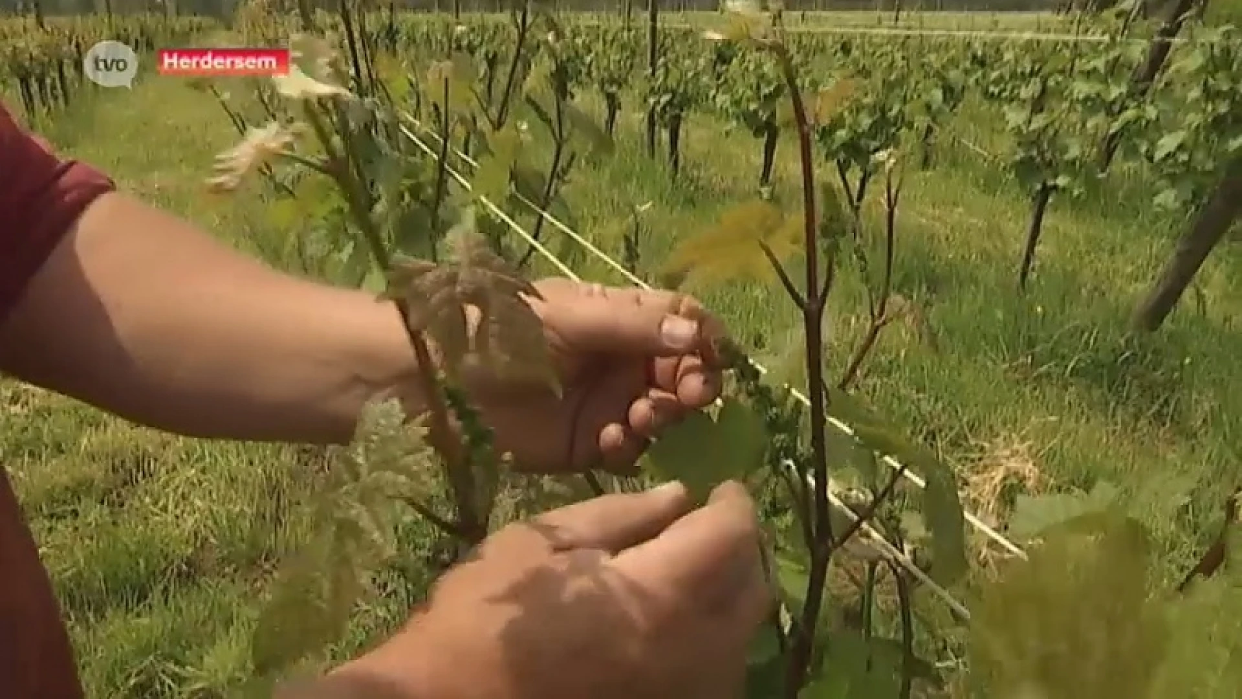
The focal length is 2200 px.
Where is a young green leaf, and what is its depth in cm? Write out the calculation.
Position in the image: (738, 245)
Edges: (665, 271), (800, 224)
Size in the image = √((800 - 665)² + (271 - 224)²) = 143 px
True size ≈ 7.1 cm
Depth = focal length × true size / size in the image = 2200 × 7.1 / 143 = 109.2 cm
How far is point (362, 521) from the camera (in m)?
0.923
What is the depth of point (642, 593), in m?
0.946
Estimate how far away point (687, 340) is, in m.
1.205
